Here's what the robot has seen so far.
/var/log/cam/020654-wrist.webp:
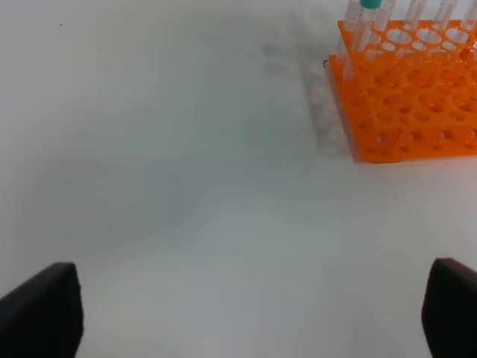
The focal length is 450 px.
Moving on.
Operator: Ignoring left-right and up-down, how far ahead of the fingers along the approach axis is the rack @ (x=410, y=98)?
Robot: 14.8 inches
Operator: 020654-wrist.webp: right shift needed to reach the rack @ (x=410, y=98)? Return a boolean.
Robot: true
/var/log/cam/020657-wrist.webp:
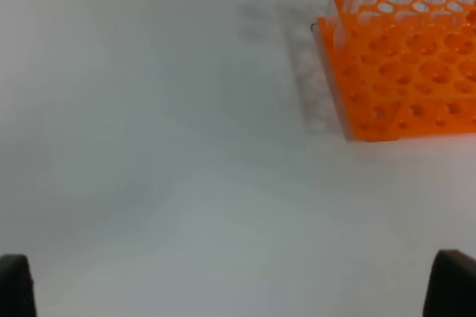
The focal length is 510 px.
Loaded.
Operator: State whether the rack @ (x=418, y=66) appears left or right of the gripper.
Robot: right
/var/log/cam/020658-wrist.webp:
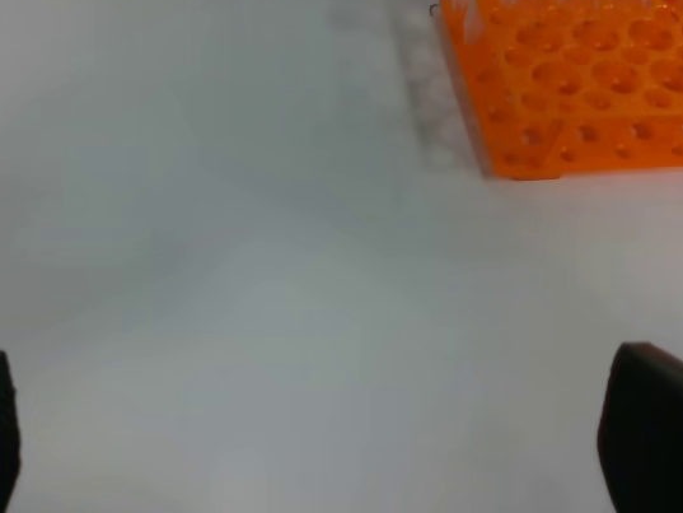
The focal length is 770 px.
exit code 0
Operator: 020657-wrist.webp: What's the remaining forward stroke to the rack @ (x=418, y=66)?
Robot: 14.9 inches
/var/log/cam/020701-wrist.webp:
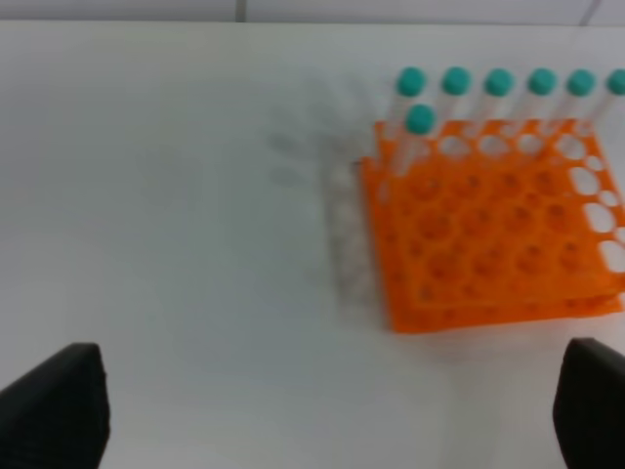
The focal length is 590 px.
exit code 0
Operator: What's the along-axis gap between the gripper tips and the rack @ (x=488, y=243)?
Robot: 12.8 inches
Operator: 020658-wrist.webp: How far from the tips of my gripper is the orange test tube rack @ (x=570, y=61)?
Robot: 16.9 inches
